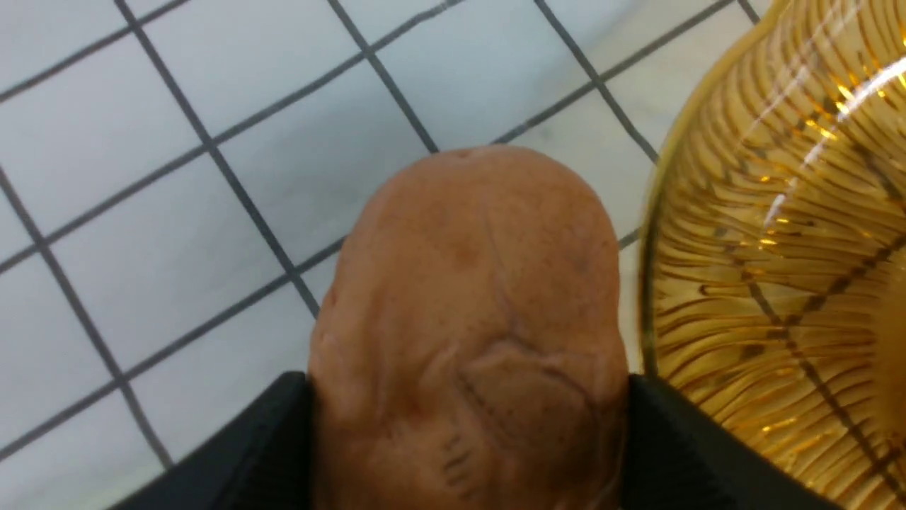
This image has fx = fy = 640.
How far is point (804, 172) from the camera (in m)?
0.16
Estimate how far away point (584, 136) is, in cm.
17.9
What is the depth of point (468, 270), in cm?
9.9
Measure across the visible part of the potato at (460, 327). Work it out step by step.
Actual size ≈ 5.1 cm
Opposite edges: (315, 327), (618, 327)
Size in the image = 618 - 315 = 303 px
